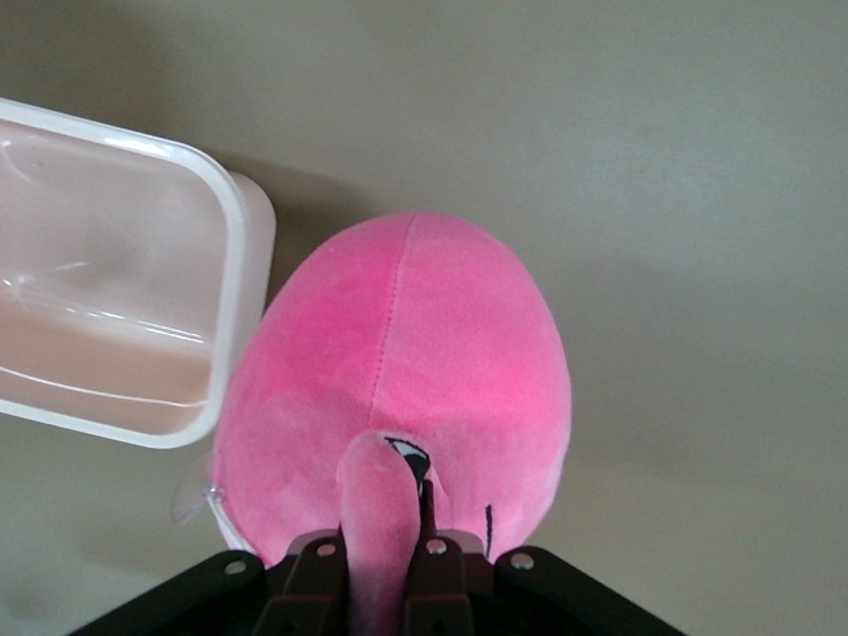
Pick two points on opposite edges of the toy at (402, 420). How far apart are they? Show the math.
Real size ≈ 12.1 cm
Edges: (264, 318), (538, 520)
Apparent size = √((538 - 264)² + (520 - 318)²) = 340 px
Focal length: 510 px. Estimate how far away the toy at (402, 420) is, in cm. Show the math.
Distance from the camera = focal length · real size / apparent size = 510 · 12.1 / 340 = 18.1 cm
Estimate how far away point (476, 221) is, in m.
0.48
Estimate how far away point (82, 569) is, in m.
0.62
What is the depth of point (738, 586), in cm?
56.8
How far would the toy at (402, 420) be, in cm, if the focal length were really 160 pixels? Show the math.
Distance from the camera = focal length · real size / apparent size = 160 · 12.1 / 340 = 5.7 cm
